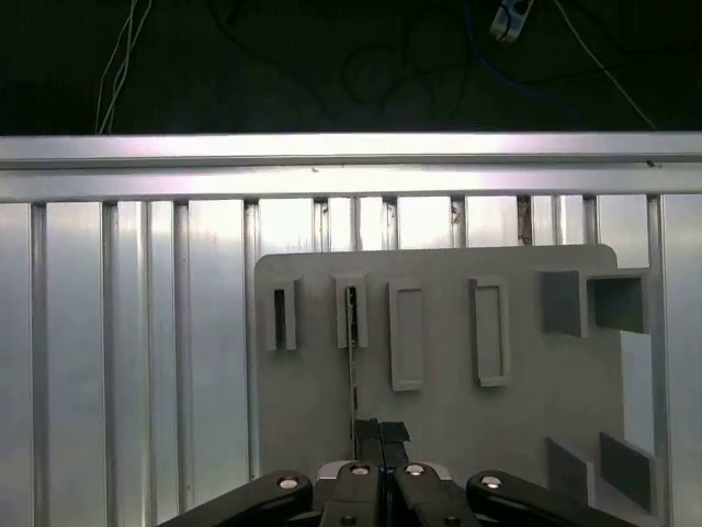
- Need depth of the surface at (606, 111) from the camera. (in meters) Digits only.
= 1.112
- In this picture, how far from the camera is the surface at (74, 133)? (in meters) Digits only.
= 1.059
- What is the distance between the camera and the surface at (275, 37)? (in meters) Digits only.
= 1.076
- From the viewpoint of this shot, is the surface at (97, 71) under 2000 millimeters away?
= Yes.
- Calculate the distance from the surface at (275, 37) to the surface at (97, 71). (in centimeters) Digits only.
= 45.1
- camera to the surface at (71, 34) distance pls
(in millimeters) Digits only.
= 1068
